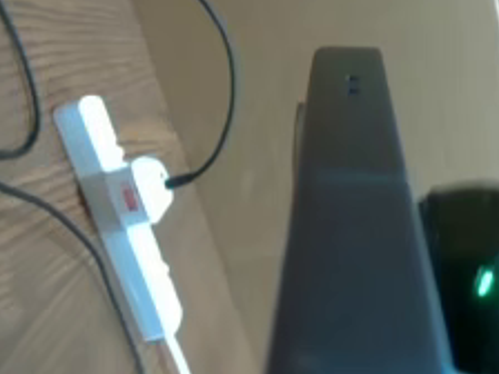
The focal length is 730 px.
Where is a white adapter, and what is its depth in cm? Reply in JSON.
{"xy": [128, 194], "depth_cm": 56.4}
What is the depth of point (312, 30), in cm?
89.4
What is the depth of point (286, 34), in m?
0.899
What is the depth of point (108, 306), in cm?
56.4
